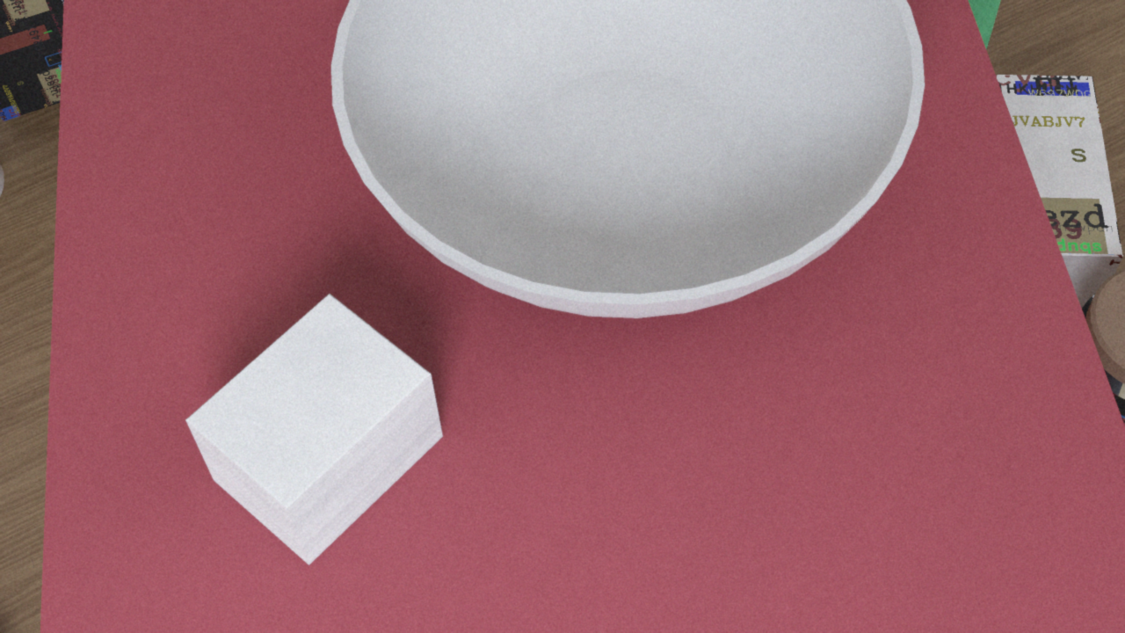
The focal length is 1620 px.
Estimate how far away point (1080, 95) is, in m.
0.911
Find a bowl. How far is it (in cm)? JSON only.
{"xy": [627, 138], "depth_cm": 47.6}
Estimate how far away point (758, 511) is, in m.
0.415
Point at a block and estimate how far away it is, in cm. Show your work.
Pixel: (318, 426)
Edges: (238, 501), (397, 348)
Apparent span = √((397 - 238)² + (501 - 348)²) = 221 px
Actual span ≈ 5.6 cm
Depth = focal length × actual span / apparent span = 1620 × 5.6 / 221 = 41.0 cm
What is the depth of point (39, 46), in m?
0.979
